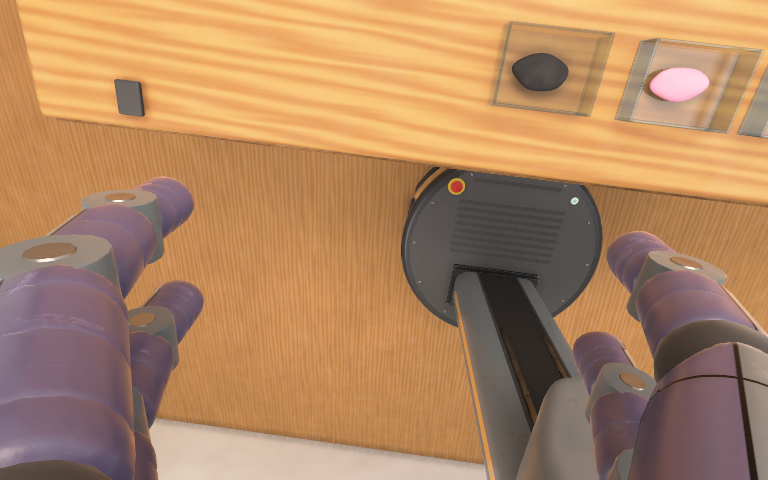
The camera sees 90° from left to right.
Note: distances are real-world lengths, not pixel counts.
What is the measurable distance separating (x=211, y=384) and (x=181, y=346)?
0.758 feet

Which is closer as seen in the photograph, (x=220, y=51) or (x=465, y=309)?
(x=220, y=51)

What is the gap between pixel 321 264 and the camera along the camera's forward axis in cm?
149.1

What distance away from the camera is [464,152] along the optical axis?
0.572m

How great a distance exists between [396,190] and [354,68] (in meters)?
0.827

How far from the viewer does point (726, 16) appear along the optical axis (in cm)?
48.6

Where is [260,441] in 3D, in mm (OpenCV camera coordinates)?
(-587, 958, 1816)

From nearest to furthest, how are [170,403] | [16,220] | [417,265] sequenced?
[417,265] → [16,220] → [170,403]

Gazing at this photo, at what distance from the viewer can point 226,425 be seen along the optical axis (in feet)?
6.088

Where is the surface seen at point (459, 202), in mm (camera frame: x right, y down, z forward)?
(216, -107, 1092)

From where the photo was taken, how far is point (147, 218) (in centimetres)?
11.4

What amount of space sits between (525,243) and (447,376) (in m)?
0.796

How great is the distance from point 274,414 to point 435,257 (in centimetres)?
121.1

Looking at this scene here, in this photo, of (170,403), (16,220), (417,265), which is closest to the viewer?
(417,265)

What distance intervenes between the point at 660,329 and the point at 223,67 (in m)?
0.611

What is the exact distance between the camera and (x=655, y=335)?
9.1cm

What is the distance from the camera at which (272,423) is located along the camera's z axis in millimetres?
1829

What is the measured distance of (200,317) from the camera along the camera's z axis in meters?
1.626

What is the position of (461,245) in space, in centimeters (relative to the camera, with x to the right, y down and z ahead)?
(23.1, 1.6, 113.9)

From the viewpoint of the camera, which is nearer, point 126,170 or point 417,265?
point 417,265

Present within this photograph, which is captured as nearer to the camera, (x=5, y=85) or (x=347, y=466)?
(x=5, y=85)

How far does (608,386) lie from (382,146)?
0.495 meters

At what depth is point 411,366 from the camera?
1.644m
